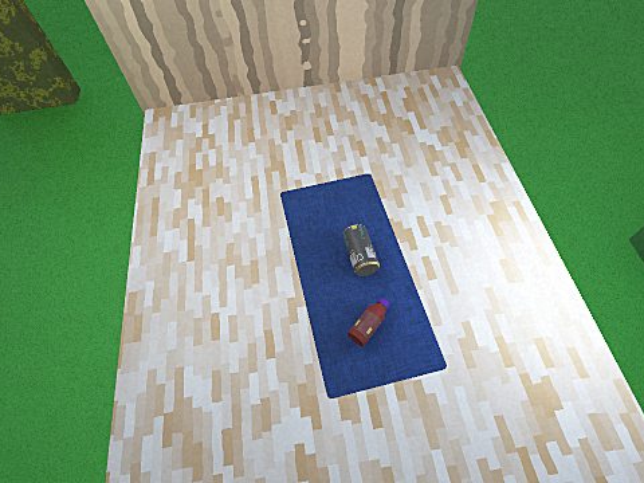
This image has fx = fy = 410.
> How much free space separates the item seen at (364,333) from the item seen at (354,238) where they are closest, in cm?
about 7.7 centimetres
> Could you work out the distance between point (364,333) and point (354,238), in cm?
about 24.5 centimetres
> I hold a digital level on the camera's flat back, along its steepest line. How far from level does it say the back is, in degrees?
about 32°
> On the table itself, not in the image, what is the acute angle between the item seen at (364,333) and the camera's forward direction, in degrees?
about 43°
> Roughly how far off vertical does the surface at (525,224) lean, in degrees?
about 90°
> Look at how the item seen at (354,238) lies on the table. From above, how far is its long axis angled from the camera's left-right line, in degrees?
about 76°
